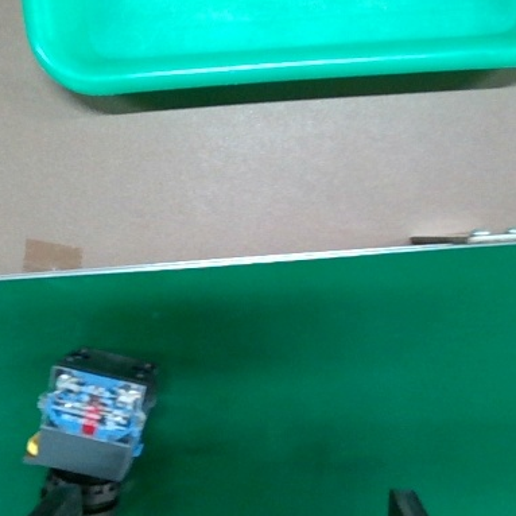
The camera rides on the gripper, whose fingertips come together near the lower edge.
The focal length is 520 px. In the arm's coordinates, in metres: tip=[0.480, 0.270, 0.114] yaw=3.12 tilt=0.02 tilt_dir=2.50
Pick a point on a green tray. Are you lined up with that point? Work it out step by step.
Green tray: pixel (298, 43)
Going straight down, the gripper lands at: (244, 443)
Gap right in the picture ~ 0.028 m
Gap up in the picture ~ 0.178 m
Picture right, in the arm's axes = (cos(yaw), sin(yaw)) = (cos(3.12), sin(3.12)) = (-1.000, 0.022)
Picture up, in the arm's axes = (-sin(yaw), cos(yaw)) = (-0.022, -1.000)
Move = gap right * picture right + gap up * picture up = 0.028 * (-1.000, 0.022) + 0.178 * (-0.022, -1.000) = (-0.032, -0.177) m
Goal = tip + move = (0.480, 0.270) + (-0.032, -0.177) = (0.448, 0.093) m
Length of the move = sqrt((-0.032)**2 + (-0.177)**2) = 0.180 m
Lined up (within 0.02 m)? 0.180 >= 0.02, so no
